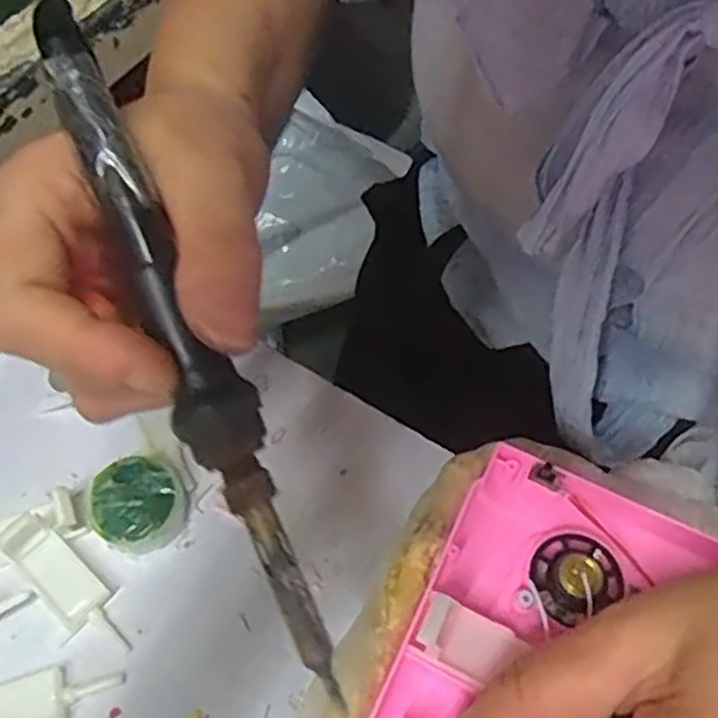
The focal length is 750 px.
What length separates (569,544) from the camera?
0.792 ft

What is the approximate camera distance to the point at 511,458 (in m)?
0.248

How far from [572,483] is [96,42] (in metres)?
0.374

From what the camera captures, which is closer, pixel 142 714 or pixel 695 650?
pixel 695 650

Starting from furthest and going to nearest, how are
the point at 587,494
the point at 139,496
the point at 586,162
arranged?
1. the point at 139,496
2. the point at 587,494
3. the point at 586,162

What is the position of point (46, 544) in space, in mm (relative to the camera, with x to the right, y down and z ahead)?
(-114, 67, 274)

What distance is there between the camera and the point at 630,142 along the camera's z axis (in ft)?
0.666

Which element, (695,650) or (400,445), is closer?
(695,650)

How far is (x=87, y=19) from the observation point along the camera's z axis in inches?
16.82

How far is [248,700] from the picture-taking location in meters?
0.254

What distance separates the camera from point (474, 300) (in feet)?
1.261

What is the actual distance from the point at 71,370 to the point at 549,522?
15.6 centimetres

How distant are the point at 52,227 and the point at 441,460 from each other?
169mm

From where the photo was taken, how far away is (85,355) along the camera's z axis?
174mm

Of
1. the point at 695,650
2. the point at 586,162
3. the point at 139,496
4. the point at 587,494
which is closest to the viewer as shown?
the point at 695,650

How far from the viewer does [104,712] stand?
0.823 ft

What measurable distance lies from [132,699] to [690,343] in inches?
9.08

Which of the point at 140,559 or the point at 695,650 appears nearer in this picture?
the point at 695,650

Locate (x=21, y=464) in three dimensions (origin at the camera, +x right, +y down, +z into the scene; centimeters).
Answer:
(-13.3, 4.1, 29.5)

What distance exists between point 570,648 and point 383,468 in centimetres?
11.9

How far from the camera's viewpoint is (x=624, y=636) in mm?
181

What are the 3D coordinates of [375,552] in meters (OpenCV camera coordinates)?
(0.006, 0.070, 0.277)

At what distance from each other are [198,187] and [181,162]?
1.2 centimetres
